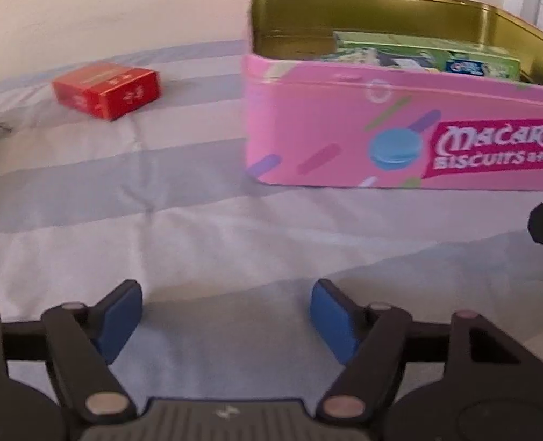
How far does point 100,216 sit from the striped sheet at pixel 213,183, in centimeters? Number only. 6.4
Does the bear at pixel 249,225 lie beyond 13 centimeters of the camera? no bear in this image
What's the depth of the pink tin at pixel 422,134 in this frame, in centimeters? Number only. 19.5
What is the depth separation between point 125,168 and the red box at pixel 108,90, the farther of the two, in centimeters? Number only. 3.5
